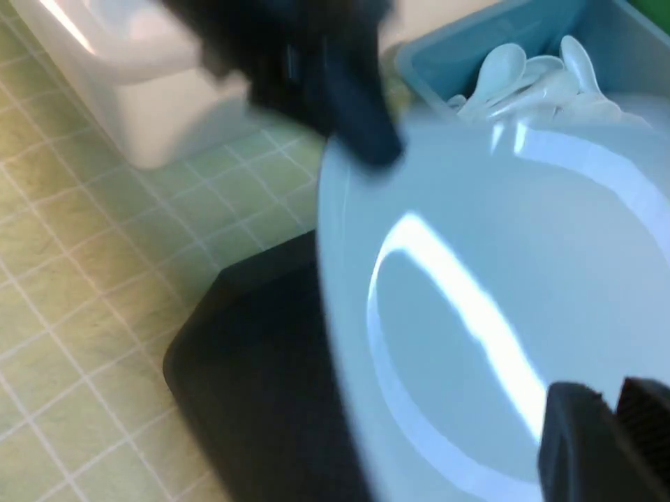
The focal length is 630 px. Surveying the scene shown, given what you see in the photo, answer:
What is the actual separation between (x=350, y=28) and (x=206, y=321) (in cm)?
25.9

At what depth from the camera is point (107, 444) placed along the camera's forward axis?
409 mm

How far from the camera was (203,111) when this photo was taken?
494 millimetres

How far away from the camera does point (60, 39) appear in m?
0.412

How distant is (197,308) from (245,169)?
0.148m

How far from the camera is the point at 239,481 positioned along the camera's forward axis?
0.410 m

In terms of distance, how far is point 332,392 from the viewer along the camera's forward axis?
45.4 centimetres

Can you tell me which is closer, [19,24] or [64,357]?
[64,357]

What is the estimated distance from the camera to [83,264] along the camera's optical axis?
1.548 feet

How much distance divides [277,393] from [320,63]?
0.266 meters

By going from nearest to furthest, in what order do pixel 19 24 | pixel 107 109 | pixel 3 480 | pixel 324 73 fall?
pixel 324 73 → pixel 3 480 → pixel 107 109 → pixel 19 24

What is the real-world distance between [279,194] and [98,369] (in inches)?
7.86

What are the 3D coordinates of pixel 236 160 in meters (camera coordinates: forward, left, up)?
(0.552, 0.084, 0.078)

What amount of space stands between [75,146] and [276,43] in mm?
330

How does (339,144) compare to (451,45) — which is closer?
(339,144)

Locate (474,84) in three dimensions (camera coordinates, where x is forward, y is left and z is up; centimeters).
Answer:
(62.7, -13.9, 16.7)

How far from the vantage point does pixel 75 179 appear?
510mm

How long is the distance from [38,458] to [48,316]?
3.78 inches

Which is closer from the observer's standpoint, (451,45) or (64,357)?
(64,357)

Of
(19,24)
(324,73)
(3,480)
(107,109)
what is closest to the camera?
(324,73)

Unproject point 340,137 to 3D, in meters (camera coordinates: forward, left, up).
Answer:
(0.270, -0.002, 0.049)

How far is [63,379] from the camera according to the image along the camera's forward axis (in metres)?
0.425

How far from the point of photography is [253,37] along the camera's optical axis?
0.254 m
